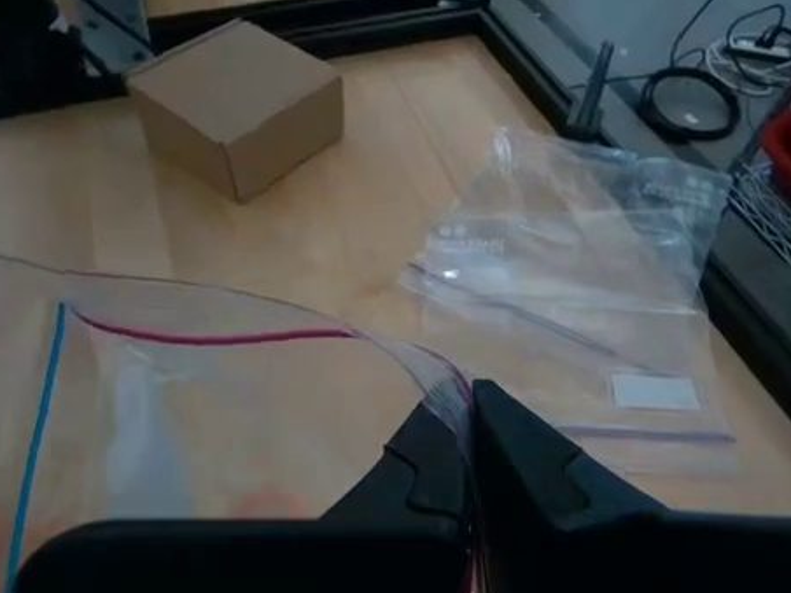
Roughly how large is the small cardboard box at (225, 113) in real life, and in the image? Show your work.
Actual span ≈ 13.2 cm
Endpoints: (157, 154), (317, 59)
Span in the image = √((317 − 157)² + (154 − 59)²) = 186 px
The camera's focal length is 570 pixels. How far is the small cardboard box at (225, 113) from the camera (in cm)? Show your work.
Distance from the camera = focal length × actual span / span in the image = 570 × 13.2 / 186 = 40.5 cm
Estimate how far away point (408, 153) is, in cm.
42.5
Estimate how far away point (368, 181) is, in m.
0.41
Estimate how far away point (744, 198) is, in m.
1.13
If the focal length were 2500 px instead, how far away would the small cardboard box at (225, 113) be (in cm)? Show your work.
Distance from the camera = focal length × actual span / span in the image = 2500 × 13.2 / 186 = 177.4 cm
